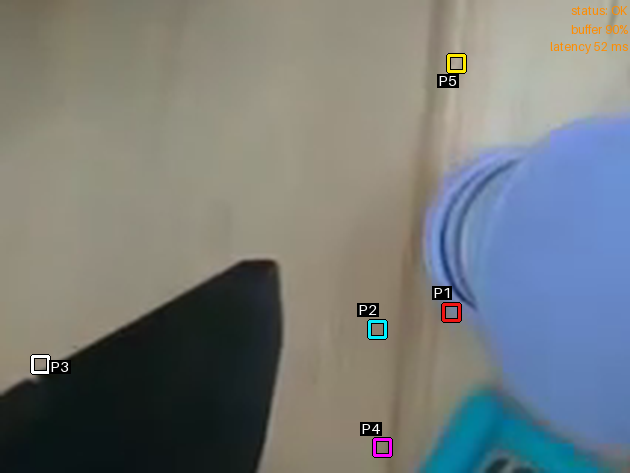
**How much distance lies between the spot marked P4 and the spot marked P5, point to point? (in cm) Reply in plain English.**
Roughly 9.7 cm.

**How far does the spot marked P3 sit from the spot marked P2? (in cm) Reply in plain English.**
They're about 7.9 cm apart.

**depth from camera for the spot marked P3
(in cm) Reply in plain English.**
24.2 cm or so.

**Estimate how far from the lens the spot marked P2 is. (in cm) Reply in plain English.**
Roughly 23.9 cm.

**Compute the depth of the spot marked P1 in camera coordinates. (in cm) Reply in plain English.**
It's 23.8 cm away.

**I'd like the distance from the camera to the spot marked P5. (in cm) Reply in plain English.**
The depth is 24.0 cm.

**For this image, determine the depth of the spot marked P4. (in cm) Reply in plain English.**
Approximately 23.9 cm.

